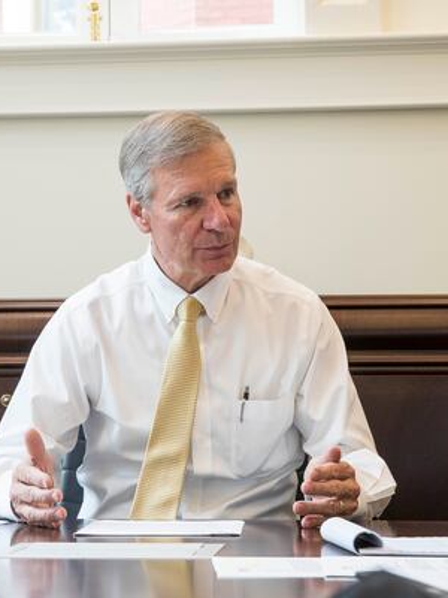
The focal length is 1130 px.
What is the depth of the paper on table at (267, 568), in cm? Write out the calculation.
Edges: (213, 567), (323, 567)
Actual size across the line of sight ≈ 13.0 cm
Size in the image = 323 − 213 = 110 px
Depth = focal length × actual size ÷ size in the image = 1130 × 13.0 ÷ 110 = 133.5 cm
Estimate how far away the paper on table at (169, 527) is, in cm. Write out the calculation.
Edges: (77, 528), (243, 528)
Actual size across the line of sight ≈ 25.8 cm
Size in the image = 243 − 77 = 166 px
Depth = focal length × actual size ÷ size in the image = 1130 × 25.8 ÷ 166 = 175.6 cm
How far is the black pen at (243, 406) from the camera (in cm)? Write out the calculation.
Edges: (247, 386), (241, 422)
Actual size across the line of sight ≈ 7.8 cm
Size in the image = √((247 − 241)² + (422 − 386)²) = 36 px
Depth = focal length × actual size ÷ size in the image = 1130 × 7.8 ÷ 36 = 244.8 cm
